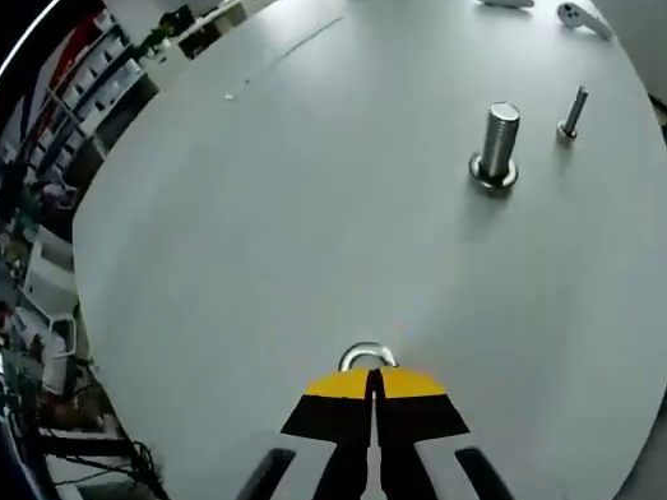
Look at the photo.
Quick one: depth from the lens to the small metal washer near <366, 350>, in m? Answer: 0.156 m.
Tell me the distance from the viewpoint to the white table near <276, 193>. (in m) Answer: 0.231 m.
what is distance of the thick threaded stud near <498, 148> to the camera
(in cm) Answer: 12.6 cm.
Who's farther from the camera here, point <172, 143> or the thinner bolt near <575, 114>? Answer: Point <172, 143>.
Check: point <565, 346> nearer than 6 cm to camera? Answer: No.
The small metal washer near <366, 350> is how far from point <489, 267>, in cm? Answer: 9.3 cm.
